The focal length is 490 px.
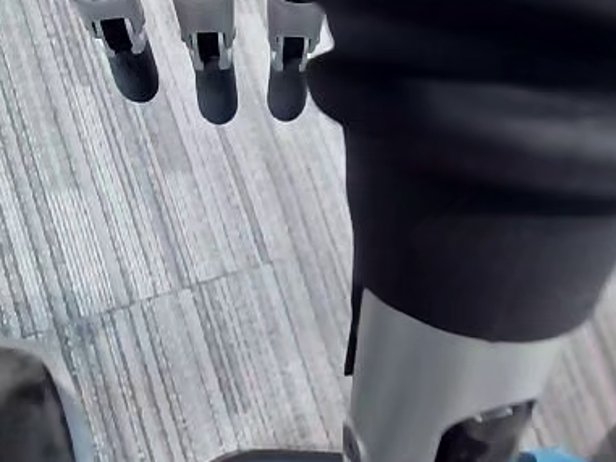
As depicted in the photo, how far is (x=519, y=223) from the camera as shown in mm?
56

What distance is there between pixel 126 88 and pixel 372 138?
0.14 meters

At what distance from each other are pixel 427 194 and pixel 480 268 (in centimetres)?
1.1

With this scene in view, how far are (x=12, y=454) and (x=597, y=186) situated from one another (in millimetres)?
196

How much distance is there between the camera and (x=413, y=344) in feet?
0.22

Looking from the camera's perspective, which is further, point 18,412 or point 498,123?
point 18,412

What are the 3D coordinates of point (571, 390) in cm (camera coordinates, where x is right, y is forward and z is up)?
(37.3, 71.3, -22.3)

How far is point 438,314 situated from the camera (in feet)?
0.21

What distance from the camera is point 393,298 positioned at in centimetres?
6.6

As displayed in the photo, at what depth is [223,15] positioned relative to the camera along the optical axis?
0.14 m

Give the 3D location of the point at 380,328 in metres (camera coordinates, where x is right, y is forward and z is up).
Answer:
(0.010, 0.070, -0.014)

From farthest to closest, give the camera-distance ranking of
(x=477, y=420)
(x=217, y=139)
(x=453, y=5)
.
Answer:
(x=217, y=139) → (x=477, y=420) → (x=453, y=5)

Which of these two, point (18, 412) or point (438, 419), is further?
point (18, 412)

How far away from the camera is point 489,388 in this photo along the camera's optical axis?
0.225 ft

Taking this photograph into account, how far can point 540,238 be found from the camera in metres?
0.06

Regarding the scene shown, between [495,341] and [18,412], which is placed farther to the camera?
[18,412]

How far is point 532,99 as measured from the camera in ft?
0.17

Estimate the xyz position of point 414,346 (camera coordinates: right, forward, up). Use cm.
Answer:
(1.4, 6.7, -1.5)

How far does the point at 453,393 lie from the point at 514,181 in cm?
3.2

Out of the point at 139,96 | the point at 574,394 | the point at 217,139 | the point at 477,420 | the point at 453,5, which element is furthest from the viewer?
the point at 574,394

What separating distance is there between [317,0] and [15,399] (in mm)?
181

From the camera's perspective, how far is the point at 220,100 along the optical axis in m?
0.18

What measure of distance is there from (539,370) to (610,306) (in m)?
0.87
